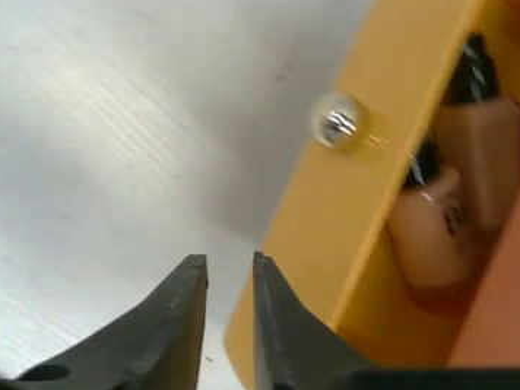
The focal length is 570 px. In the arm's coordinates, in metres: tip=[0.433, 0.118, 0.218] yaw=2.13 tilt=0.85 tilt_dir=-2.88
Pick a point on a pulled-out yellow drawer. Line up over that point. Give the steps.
Pulled-out yellow drawer: at (399, 138)
Spot straight below the gripper: (137, 204)
Gap right in the picture ≈ 0.069 m
Gap up in the picture ≈ 0.036 m
Picture right, in the arm's axes = (cos(yaw), sin(yaw)) = (cos(2.13), sin(2.13)) = (-0.531, 0.848)
Picture up, in the arm's axes = (-sin(yaw), cos(yaw)) = (-0.848, -0.531)
Move = gap right × picture right + gap up × picture up = 0.069 × (-0.531, 0.848) + 0.036 × (-0.848, -0.531) = (-0.067, 0.039) m
New position = tip + move = (0.433, 0.118) + (-0.067, 0.039) = (0.366, 0.157) m
Length of the move = √((-0.067)² + 0.039²) = 0.078 m
Lined up to begin with (within 0.02 m)? 0.078 ≥ 0.02, so no
